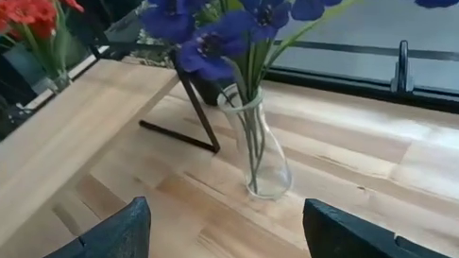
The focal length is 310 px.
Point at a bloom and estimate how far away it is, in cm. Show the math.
Pixel: (269, 9)
Edges: (252, 14), (289, 4)
Apparent size = √((289 − 252)² + (14 − 4)²) = 38 px
Physical size ≈ 2.7 cm
Distance from the camera = focal length × physical size / apparent size = 310 × 2.7 / 38 = 22.0 cm
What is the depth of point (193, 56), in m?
0.225
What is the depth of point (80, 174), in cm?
31.5
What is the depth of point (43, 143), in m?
0.382
